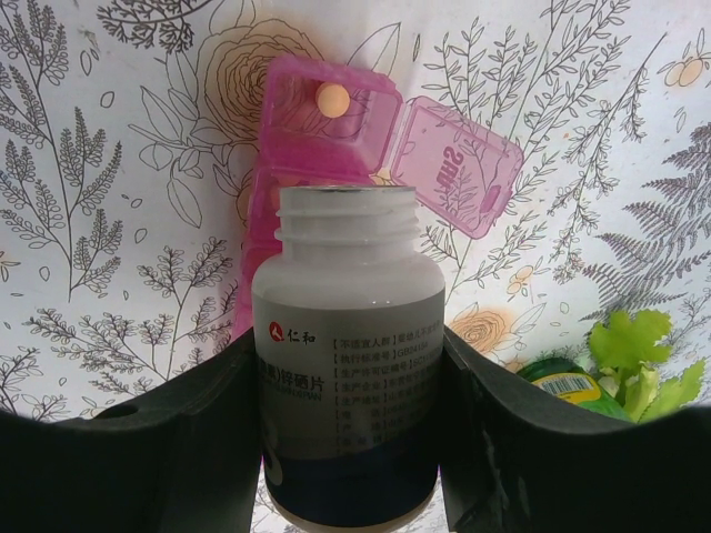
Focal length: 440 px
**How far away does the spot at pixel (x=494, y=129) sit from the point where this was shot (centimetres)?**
16.4 cm

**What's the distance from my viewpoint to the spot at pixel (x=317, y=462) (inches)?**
4.0 in

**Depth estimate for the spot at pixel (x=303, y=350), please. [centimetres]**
9.6 cm

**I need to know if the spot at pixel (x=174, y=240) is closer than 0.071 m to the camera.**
Nope

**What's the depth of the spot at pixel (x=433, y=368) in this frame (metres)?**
0.109 m

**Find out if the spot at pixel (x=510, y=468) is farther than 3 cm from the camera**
Yep

